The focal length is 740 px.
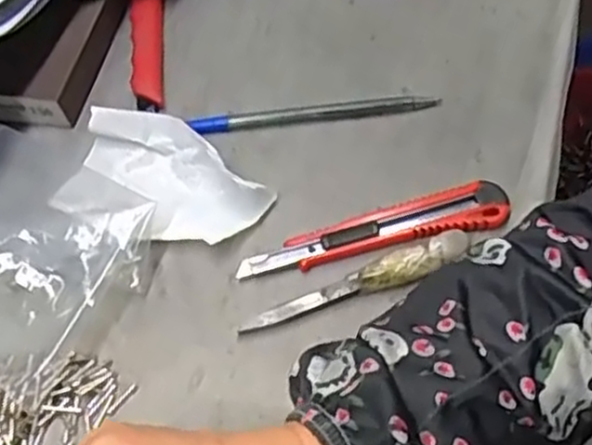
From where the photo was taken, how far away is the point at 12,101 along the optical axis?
428 millimetres

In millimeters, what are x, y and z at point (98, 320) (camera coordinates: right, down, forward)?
(-96, 48, 373)

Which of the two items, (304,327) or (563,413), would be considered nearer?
(563,413)

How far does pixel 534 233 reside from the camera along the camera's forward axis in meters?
0.303

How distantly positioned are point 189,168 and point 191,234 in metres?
0.045

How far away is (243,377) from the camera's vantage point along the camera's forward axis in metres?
0.351

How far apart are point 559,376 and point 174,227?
201 mm

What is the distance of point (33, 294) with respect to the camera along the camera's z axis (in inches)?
14.36

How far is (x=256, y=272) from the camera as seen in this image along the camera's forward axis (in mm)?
375

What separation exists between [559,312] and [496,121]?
15.7cm

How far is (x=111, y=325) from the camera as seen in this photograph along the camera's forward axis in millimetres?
372

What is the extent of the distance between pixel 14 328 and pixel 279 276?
0.429ft

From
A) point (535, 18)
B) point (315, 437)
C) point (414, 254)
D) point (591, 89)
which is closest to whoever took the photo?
point (315, 437)

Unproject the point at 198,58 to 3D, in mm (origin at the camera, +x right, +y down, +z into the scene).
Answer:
(-58, -98, 452)

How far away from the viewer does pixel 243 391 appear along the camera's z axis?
0.348 m

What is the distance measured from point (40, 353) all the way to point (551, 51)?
0.325m

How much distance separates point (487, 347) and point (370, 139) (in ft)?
0.525

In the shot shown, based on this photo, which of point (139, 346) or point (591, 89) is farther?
point (591, 89)

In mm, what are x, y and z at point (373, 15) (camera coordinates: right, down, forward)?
(48, -127, 454)

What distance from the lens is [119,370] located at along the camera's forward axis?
361 millimetres

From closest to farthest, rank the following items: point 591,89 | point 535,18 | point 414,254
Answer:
point 414,254, point 535,18, point 591,89

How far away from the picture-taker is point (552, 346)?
28.1 centimetres

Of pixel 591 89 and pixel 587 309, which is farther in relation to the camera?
pixel 591 89
